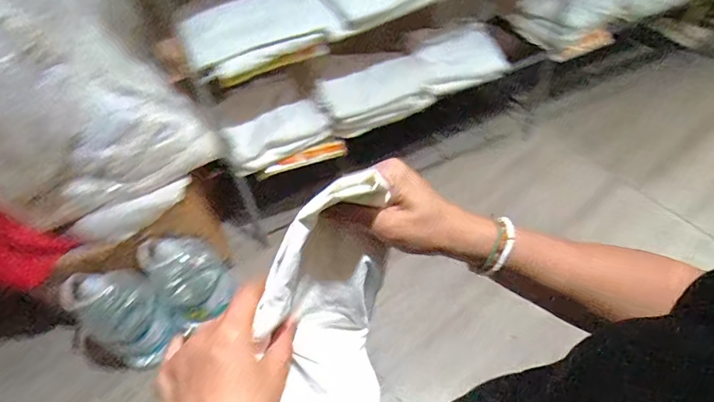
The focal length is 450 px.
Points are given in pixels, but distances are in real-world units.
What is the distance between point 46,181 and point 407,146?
1.418 metres

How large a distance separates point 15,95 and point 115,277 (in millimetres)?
517

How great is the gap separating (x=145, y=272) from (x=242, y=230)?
0.413 m

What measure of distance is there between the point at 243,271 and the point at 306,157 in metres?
0.527

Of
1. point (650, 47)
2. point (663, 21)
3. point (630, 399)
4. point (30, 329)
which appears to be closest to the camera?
point (630, 399)

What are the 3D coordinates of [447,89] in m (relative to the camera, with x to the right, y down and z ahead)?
(0.327, -0.407, 1.637)

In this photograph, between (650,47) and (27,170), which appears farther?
(650,47)

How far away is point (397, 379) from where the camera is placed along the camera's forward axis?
1.388 m

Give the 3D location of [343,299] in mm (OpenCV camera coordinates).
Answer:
(-12, 85, 388)

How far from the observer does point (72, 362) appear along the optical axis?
156.5 centimetres

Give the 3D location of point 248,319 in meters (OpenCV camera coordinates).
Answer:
(-0.079, 0.086, 0.326)

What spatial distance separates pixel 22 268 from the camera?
3.818 feet

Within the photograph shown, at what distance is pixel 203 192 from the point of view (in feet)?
4.547

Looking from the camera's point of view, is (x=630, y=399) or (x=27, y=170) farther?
(x=27, y=170)

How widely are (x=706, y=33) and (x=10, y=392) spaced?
3.271 metres

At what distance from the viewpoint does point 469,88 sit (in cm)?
172.0

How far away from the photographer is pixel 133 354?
1.295 metres

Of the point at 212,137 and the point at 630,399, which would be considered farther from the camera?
the point at 212,137

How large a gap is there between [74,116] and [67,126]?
3.2 centimetres

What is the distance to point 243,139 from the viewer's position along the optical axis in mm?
1316

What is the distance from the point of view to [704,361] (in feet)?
0.948

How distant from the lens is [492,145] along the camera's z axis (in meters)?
2.170

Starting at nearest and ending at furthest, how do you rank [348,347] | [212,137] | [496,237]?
[496,237]
[348,347]
[212,137]
